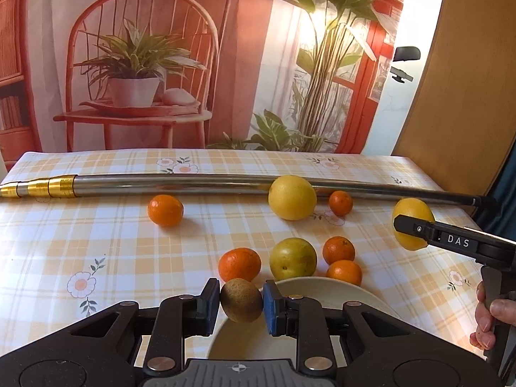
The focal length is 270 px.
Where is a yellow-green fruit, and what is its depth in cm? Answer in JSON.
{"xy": [293, 198], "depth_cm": 30.6}
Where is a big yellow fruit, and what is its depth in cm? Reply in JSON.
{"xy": [293, 258], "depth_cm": 23.9}
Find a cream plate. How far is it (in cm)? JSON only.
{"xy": [239, 342], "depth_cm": 19.5}
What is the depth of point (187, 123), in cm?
69.3
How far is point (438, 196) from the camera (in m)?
0.427
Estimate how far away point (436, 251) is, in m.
0.333
